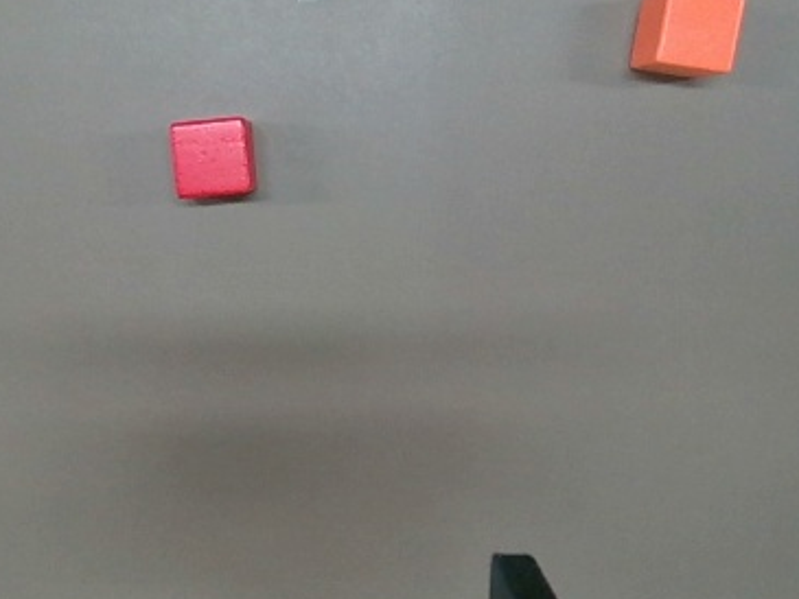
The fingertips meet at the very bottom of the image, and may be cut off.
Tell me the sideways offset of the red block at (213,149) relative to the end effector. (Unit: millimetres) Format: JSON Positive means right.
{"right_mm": -43}
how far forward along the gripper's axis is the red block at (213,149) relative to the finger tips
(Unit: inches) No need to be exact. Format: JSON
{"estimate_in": 15}
